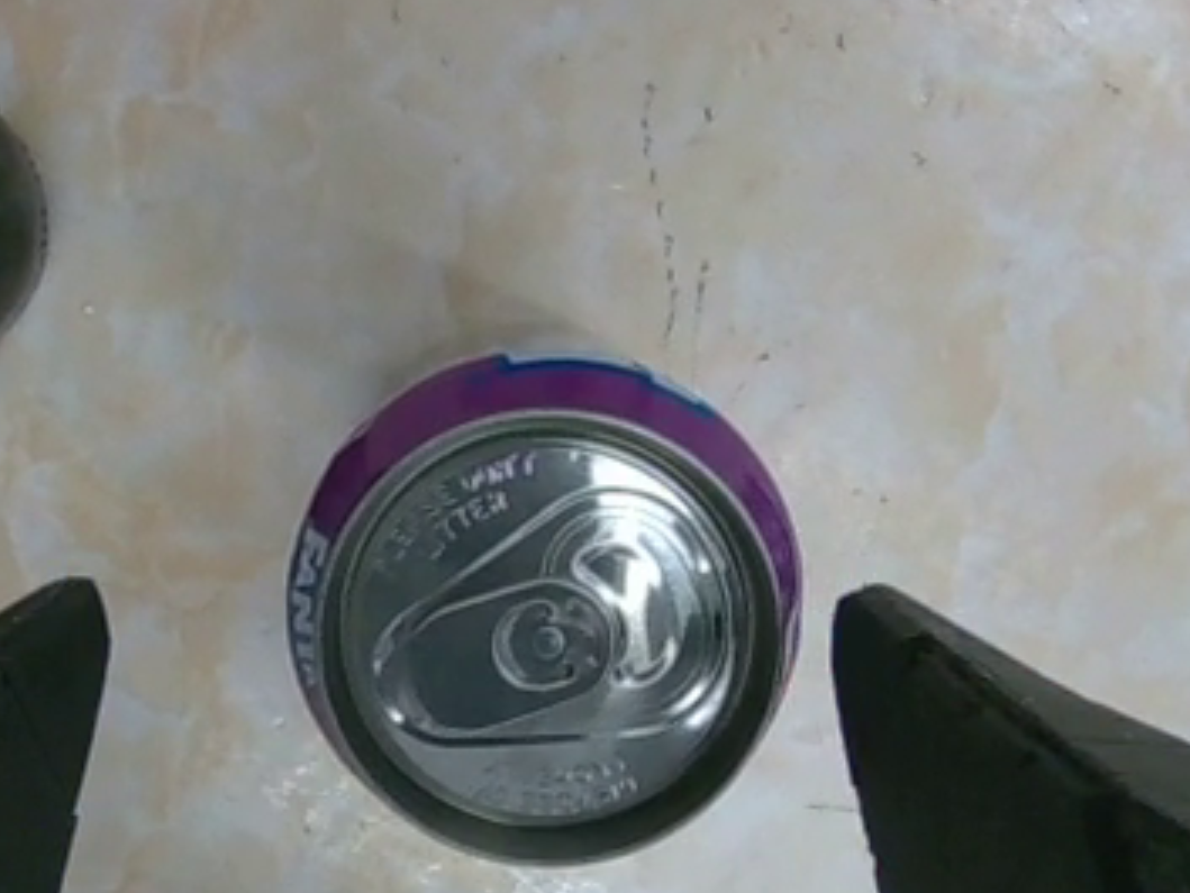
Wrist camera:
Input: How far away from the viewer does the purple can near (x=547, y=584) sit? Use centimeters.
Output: around 15cm
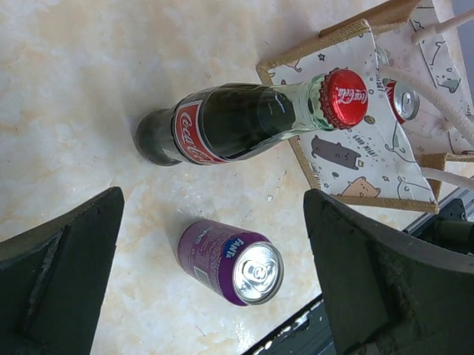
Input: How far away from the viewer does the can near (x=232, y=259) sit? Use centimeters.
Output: around 27cm
